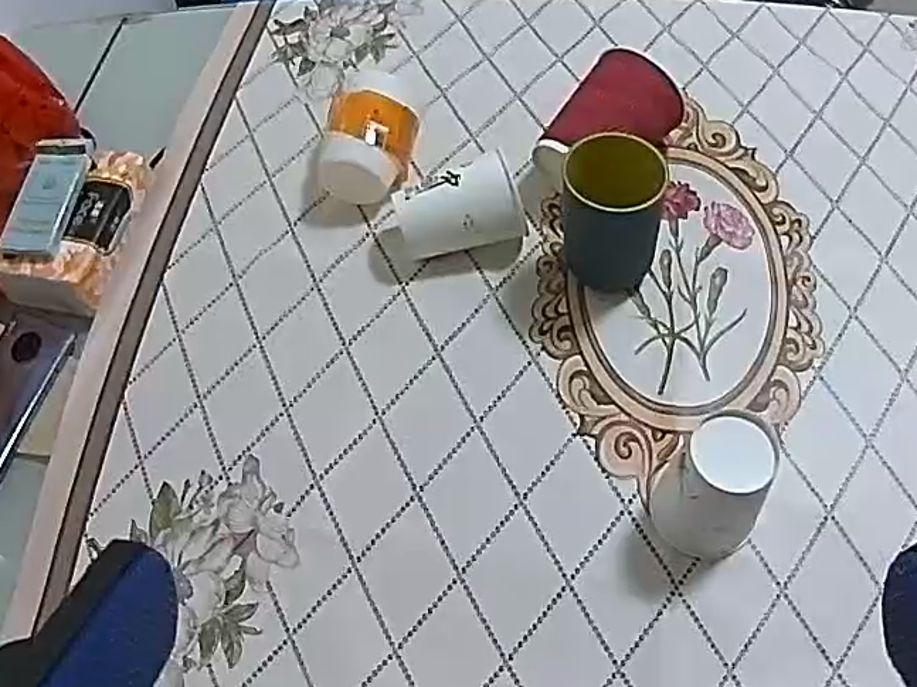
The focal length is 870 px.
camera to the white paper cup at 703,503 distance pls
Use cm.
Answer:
48.1
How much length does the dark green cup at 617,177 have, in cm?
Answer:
11.4
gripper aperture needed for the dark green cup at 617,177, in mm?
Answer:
67
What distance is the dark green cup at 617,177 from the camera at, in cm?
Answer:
60.2
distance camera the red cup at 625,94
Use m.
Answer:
0.666
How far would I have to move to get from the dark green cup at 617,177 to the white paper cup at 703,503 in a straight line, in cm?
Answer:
23.7
